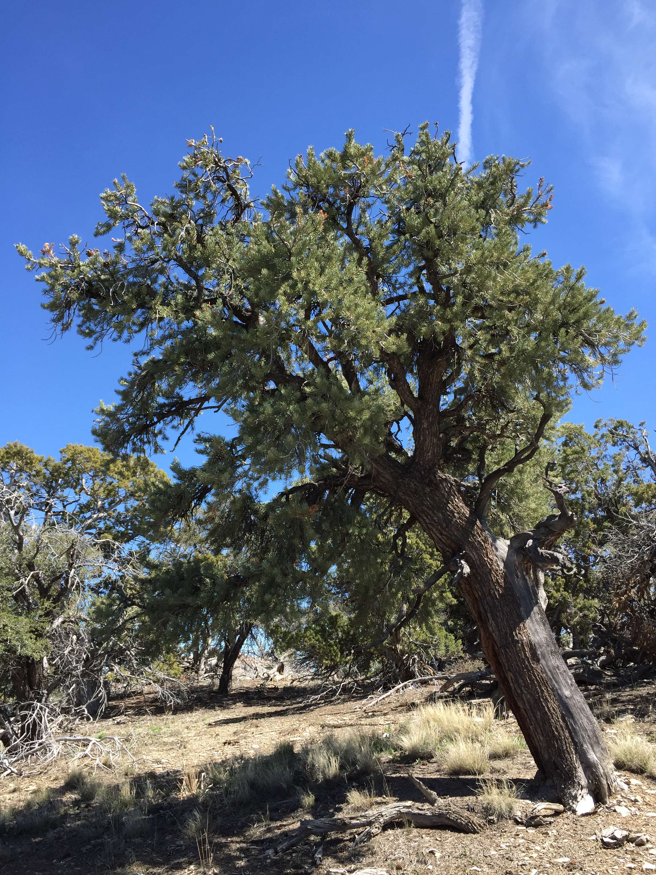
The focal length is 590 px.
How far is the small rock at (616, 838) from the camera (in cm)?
514.1
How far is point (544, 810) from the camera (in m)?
5.711
